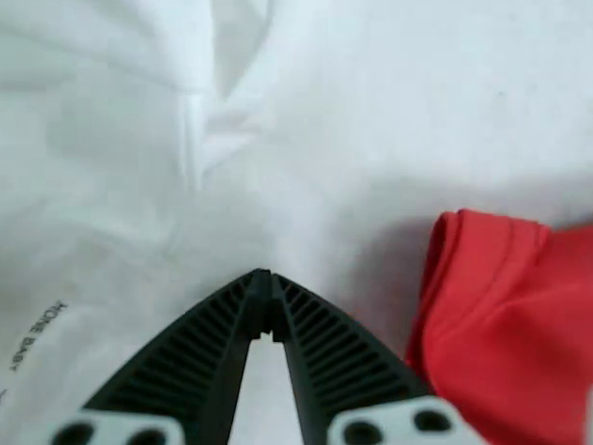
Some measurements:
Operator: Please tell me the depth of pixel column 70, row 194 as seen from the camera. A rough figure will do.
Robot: It's about 4 inches away.
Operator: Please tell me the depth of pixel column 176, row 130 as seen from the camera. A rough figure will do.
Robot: It's about 4 inches away.
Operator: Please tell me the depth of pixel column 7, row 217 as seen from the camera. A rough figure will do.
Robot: It's about 4 inches away.
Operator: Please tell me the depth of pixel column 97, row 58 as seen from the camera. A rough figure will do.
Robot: It's about 4 inches away.
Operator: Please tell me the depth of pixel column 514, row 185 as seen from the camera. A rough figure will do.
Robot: It's about 5 inches away.
